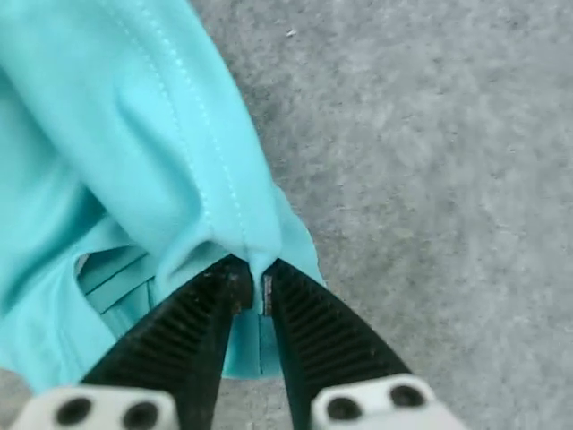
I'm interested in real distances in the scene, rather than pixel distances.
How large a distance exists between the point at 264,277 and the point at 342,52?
0.103m

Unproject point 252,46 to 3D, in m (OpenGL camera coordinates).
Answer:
(-0.011, 0.065, -0.163)

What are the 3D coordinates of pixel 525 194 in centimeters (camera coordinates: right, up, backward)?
(12.7, 0.8, -21.3)

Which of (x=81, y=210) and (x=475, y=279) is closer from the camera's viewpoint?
(x=81, y=210)

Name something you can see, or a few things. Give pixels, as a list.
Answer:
- teal shirt (134,134)

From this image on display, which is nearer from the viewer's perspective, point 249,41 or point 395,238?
point 249,41

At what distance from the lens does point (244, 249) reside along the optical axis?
12.9cm

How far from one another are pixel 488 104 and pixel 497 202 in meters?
0.050

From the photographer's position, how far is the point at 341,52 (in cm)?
17.2

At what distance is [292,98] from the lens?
0.562 feet

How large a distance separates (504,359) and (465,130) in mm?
138

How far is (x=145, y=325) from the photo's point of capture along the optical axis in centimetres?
9.6

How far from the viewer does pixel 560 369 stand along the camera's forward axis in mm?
251

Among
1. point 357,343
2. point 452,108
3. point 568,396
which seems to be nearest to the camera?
point 357,343

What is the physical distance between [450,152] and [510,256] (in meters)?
0.071

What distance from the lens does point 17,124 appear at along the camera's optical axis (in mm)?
142

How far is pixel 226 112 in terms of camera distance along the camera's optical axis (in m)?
0.124

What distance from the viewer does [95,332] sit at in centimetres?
14.5
